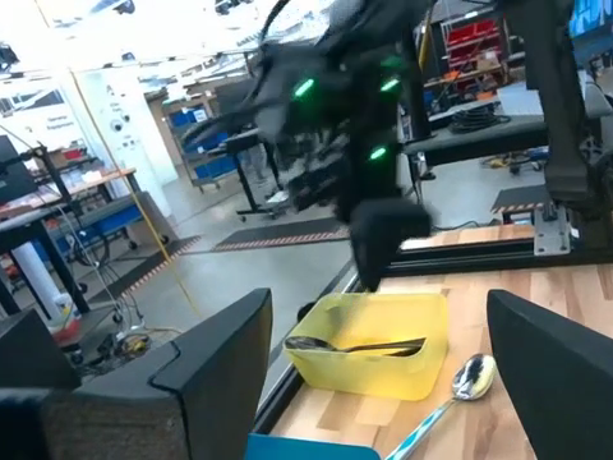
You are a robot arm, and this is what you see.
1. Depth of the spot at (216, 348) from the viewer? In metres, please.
Approximately 0.072 metres
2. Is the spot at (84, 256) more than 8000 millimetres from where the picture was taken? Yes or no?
No
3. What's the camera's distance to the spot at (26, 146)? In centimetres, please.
Approximately 314.5 centimetres
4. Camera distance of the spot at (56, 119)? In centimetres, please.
Approximately 500.3 centimetres
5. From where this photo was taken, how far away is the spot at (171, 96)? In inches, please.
Approximately 221.7 inches
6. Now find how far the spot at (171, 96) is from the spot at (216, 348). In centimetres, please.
Approximately 609.1 centimetres
